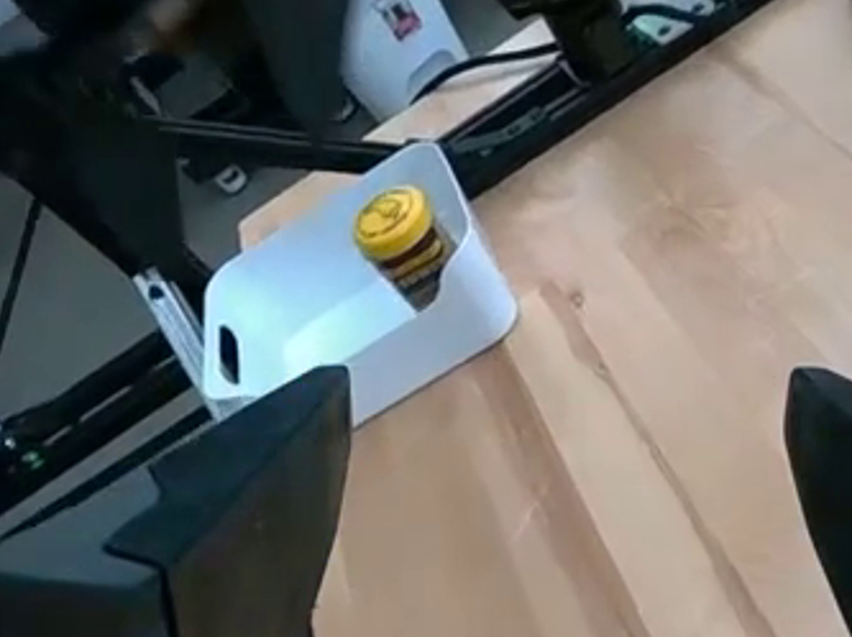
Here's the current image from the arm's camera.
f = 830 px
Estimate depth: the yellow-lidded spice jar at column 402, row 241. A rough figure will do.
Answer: 0.47 m
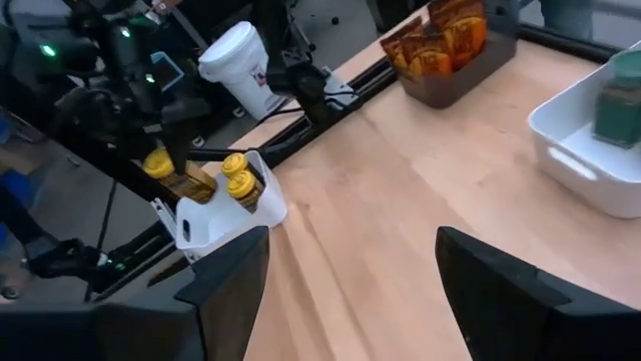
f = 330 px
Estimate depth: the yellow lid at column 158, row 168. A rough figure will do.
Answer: 0.45 m
